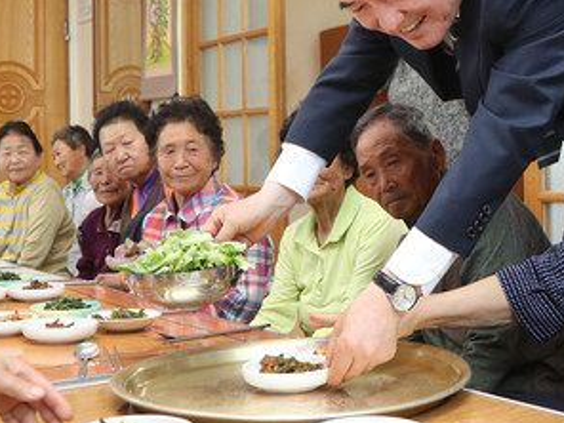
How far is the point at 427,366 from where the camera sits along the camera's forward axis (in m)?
1.37

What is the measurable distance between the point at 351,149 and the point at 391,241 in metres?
0.30

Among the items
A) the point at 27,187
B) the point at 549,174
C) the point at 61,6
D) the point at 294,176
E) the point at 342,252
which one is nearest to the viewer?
the point at 294,176

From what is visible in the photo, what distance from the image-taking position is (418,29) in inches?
59.7

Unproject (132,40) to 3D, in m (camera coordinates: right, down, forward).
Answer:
(-0.95, -1.10, 6.29)

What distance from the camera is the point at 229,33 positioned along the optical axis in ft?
16.8

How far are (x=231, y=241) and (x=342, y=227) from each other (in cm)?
60

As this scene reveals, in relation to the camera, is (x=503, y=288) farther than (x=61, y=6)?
No

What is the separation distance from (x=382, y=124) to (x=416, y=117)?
0.29ft

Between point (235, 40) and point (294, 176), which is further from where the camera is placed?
point (235, 40)

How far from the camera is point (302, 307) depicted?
2369 mm

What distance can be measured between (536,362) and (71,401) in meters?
0.97

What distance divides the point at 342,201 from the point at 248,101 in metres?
2.71

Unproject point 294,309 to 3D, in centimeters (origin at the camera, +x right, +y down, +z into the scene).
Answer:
(3, 25, 241)

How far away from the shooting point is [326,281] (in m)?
2.33

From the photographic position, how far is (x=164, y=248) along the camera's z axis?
160 cm

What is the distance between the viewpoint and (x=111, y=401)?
1.31 m

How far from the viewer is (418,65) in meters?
1.88

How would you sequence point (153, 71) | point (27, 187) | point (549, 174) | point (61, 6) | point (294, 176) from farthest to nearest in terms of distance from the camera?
point (61, 6) > point (153, 71) > point (27, 187) > point (549, 174) > point (294, 176)

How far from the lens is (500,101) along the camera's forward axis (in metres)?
1.37

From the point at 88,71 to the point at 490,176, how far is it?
579cm

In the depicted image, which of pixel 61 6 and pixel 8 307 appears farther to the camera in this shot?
pixel 61 6

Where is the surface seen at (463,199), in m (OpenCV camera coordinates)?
(0.26, -0.02, 1.35)
